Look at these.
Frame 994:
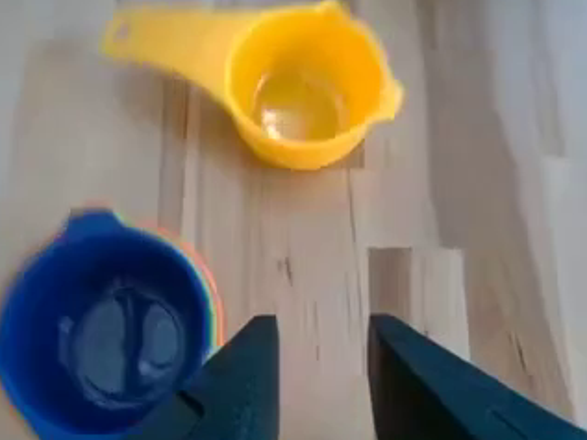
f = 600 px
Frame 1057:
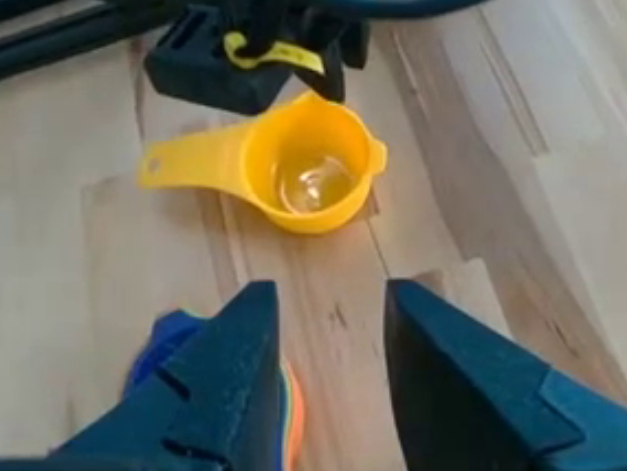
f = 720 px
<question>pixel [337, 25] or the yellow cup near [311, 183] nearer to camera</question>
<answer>pixel [337, 25]</answer>
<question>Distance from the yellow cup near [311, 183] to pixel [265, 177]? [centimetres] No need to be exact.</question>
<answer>around 3 cm</answer>
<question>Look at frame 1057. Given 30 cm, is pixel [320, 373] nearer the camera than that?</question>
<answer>no</answer>
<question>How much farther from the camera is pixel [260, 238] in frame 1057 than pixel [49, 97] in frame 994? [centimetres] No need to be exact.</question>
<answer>11 cm</answer>
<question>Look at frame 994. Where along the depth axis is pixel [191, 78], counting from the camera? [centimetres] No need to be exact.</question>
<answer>around 27 cm</answer>
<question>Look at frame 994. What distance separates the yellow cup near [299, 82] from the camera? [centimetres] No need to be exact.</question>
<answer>around 30 cm</answer>
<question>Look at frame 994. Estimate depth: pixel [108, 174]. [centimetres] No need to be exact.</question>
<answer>around 29 cm</answer>
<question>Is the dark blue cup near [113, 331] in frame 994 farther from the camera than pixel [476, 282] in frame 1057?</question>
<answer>no</answer>
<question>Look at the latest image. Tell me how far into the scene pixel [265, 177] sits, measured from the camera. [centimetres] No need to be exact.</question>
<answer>around 40 cm</answer>
